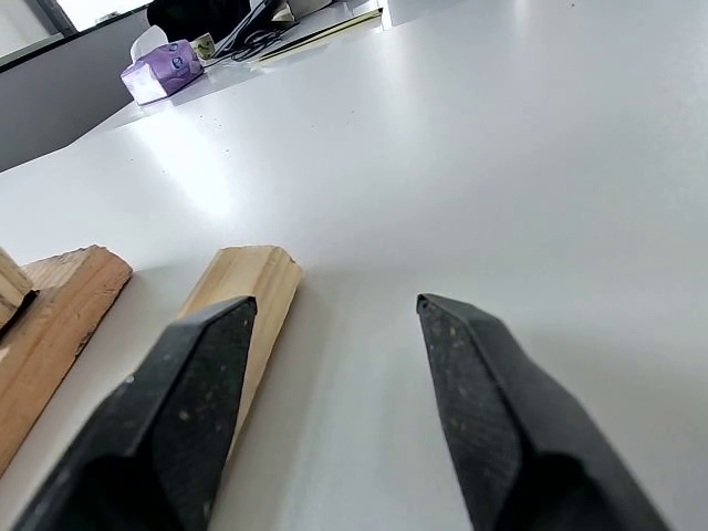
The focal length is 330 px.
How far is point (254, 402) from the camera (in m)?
0.105
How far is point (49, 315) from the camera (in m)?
0.149
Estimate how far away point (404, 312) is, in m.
0.110
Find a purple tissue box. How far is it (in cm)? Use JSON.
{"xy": [160, 72], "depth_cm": 60.9}
